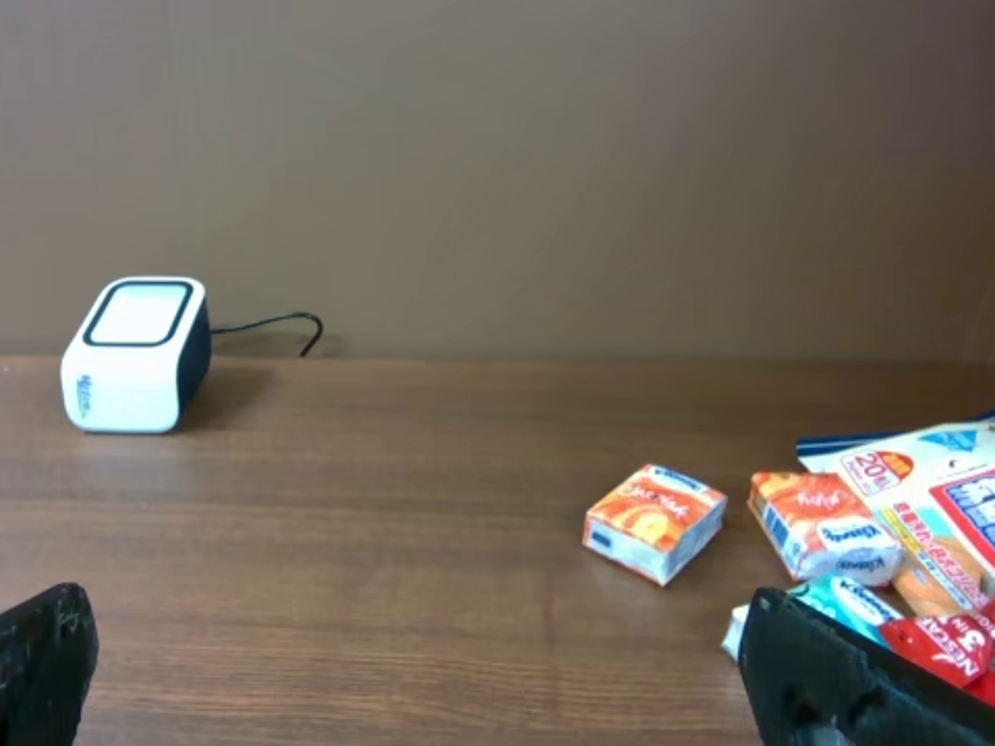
How wide is the orange box located at (654, 521), so I know how far to open the claw?
(a) 3.8 inches (b) 1.4 inches (c) 2.3 inches (d) 0.8 inches
Answer: c
the depth at the red snack packet located at (948, 643)?
(a) 19.6 inches (b) 11.2 inches
Answer: b
I'd like the distance from the camera to the orange box located at (654, 521).
(a) 14.5 inches (b) 9.8 inches (c) 21.4 inches
Answer: a
